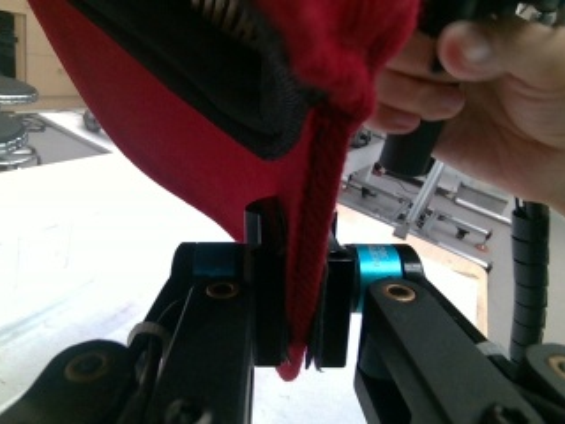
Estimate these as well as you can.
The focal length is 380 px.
Of the red cap at column 230, row 106 and point column 96, row 322, the one nearer the lens is the red cap at column 230, row 106.
Point column 378, row 260 is at a depth of 8.6 centimeters.
Between point column 96, row 322 and the red cap at column 230, row 106, the distance is 26.5 centimeters.
